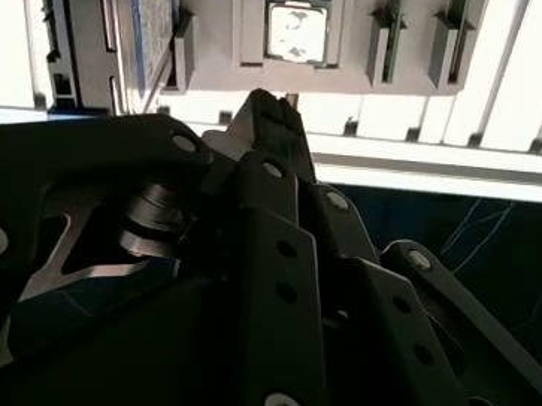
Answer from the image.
How much farther into the scene does pixel (532, 223) lie than pixel (345, 261), in mm? Answer in JSON.
Answer:
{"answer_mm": 1351}
what depth is pixel (212, 27) at
Report lengths in mm. Answer in JSON.
Answer:
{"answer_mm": 331}
Could you tell me how far apart pixel (538, 323) and pixel (326, 118) really are, in mm? Answer in JSON.
Answer:
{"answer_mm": 1490}
How much distance separates the camera from pixel (460, 373), in mm? Answer in JSON.
Answer:
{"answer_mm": 109}
I want to know how far pixel (460, 373) is from pixel (345, 261). Report lengths in mm. Answer in JSON.
Answer:
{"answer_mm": 28}
